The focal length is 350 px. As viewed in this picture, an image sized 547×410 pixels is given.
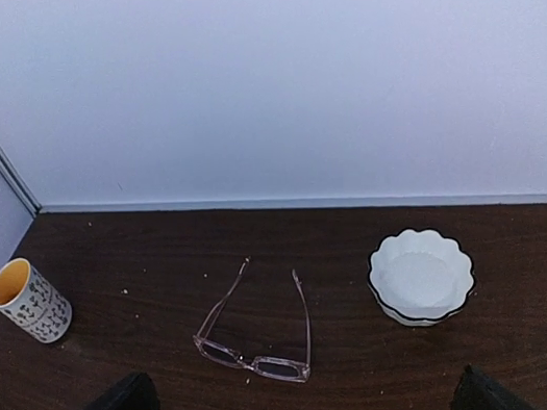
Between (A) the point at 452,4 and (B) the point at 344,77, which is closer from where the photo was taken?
(A) the point at 452,4

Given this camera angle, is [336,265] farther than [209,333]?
Yes

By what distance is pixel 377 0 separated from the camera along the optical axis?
0.366 meters

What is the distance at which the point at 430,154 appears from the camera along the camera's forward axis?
0.504m

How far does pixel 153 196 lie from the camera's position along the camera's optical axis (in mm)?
661

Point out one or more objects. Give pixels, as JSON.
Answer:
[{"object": "glasses", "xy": [278, 368]}]

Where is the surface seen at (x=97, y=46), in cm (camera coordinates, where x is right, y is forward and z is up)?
(-27.2, 45.9, 24.0)

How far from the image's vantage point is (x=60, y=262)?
0.593 m

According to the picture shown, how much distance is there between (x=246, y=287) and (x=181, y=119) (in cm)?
27.5

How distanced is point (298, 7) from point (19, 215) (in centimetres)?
77.9

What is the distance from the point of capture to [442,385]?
34.0 cm

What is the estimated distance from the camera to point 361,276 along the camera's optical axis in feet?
1.542

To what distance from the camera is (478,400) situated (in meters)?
0.073

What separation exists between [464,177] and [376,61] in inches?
9.76

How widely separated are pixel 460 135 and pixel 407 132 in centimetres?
8.3

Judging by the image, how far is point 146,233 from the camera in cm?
60.5

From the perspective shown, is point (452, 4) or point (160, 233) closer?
point (452, 4)

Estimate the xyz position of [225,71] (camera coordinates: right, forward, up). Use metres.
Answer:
(-0.068, 0.467, 0.186)
